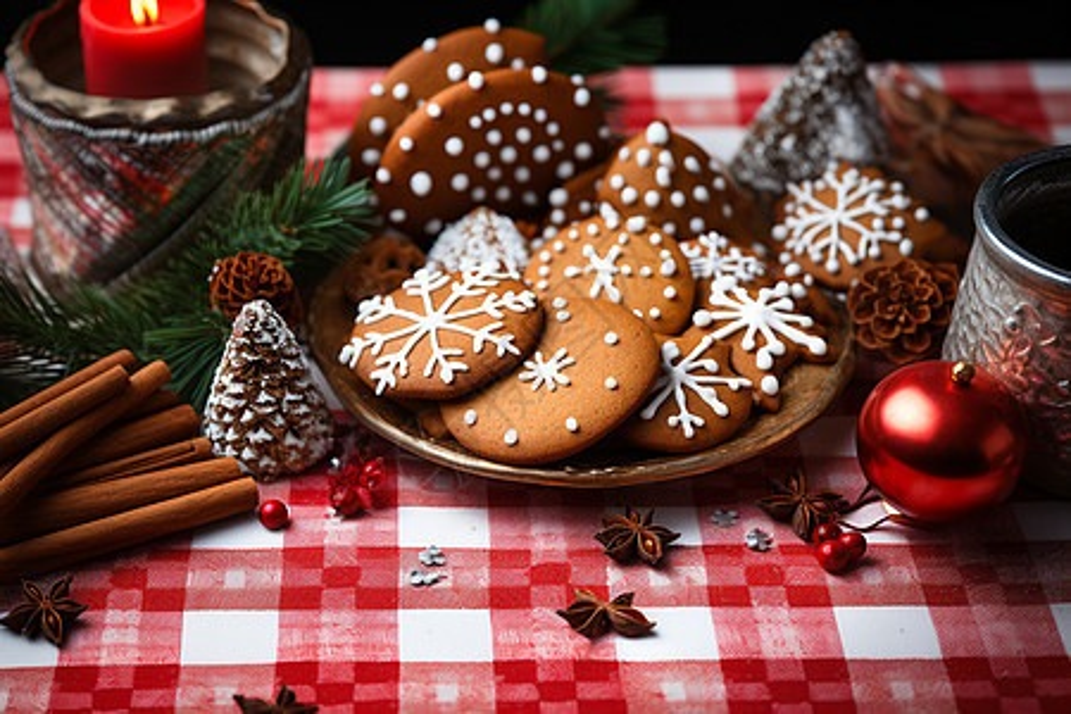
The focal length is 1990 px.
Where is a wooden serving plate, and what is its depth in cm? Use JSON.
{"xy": [593, 462], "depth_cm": 71.6}
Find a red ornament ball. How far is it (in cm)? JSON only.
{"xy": [941, 441], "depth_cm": 69.1}
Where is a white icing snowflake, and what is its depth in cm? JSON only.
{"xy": [436, 324], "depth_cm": 72.9}
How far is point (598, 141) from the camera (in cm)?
82.0
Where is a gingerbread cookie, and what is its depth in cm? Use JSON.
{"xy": [489, 148], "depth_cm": 79.9}
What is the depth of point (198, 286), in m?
0.77
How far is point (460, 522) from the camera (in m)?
0.73
